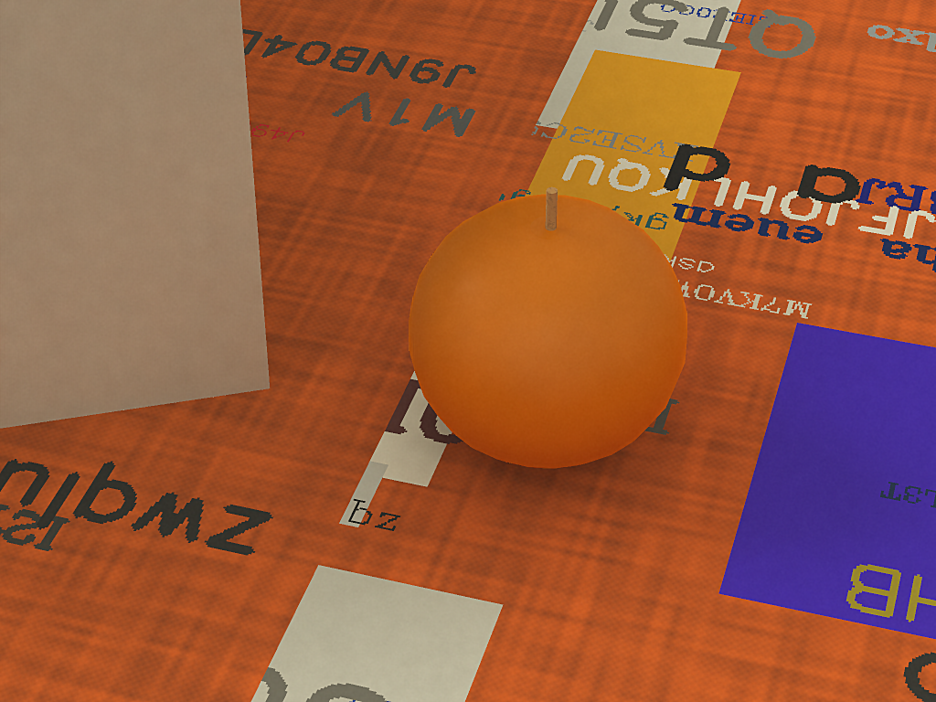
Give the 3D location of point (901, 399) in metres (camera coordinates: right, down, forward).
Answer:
(0.106, 0.012, 0.530)

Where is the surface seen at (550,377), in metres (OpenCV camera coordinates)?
(0.018, 0.006, 0.473)

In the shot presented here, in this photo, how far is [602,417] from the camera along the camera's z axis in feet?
1.575

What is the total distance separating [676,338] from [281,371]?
0.348 ft

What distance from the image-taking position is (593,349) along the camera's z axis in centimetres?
47.3

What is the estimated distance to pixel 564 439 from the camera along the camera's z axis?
1.582 feet

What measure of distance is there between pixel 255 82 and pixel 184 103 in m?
0.166

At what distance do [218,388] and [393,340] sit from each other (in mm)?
48

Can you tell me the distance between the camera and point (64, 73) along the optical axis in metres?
0.465

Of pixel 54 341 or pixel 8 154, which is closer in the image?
pixel 8 154

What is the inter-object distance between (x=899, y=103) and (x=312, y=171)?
173mm

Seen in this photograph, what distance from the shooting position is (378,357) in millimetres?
543

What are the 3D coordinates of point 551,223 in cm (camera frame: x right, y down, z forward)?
(1.9, -2.8, 48.2)

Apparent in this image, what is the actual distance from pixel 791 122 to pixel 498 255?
0.573 ft

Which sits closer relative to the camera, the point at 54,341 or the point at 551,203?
the point at 551,203

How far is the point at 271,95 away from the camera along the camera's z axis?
636 mm

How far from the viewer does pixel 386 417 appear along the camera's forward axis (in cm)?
52.5

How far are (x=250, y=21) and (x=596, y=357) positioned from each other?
0.789 feet

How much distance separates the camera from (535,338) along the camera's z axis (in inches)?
18.56

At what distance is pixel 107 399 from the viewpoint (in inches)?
20.64

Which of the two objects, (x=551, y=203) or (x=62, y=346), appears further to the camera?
(x=62, y=346)
